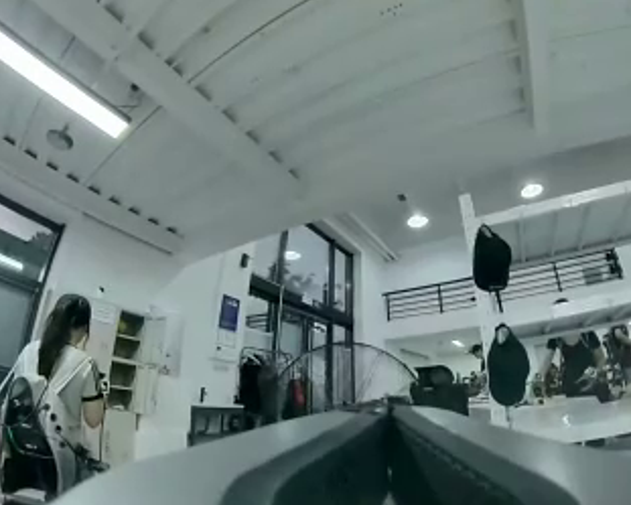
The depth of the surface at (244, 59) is 1.63m.
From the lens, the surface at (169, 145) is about 2.29m away.
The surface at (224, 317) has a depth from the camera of 3.95m.
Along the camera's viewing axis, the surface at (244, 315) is 4.22m out.
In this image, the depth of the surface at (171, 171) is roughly 2.57m.
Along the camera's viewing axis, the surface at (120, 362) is 2.47m out.
